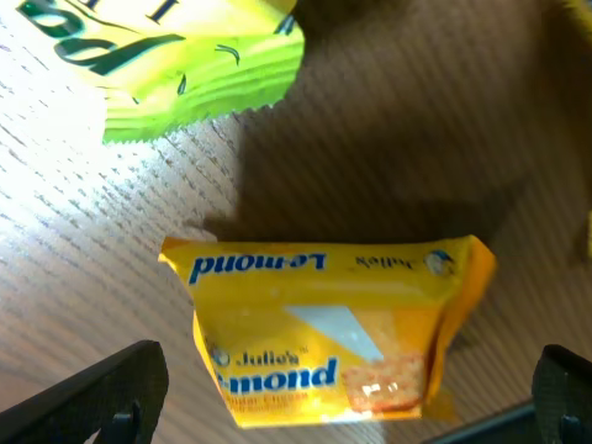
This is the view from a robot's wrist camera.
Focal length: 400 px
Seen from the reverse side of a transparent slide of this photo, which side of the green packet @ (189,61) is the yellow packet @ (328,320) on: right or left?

left

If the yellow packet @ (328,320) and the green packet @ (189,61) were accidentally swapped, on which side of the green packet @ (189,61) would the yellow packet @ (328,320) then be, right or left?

left

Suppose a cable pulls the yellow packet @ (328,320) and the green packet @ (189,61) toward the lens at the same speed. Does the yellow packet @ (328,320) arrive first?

no

